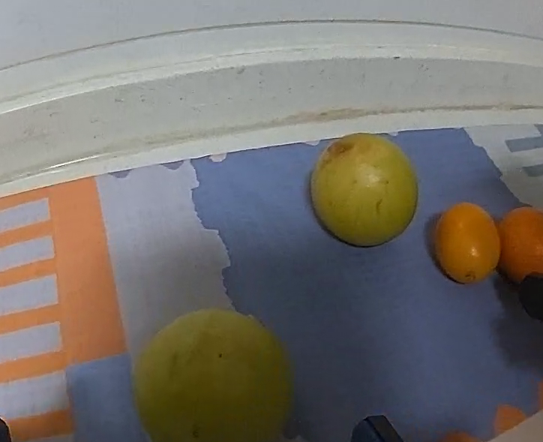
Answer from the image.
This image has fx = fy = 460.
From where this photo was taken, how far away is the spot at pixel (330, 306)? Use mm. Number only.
186
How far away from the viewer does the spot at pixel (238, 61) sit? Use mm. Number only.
252
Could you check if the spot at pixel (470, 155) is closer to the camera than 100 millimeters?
no
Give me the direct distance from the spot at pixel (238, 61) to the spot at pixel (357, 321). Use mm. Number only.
157
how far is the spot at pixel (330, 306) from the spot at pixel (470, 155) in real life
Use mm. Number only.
164
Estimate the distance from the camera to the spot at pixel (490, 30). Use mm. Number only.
316
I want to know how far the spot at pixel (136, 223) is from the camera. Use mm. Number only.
209
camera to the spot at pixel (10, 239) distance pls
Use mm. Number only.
195
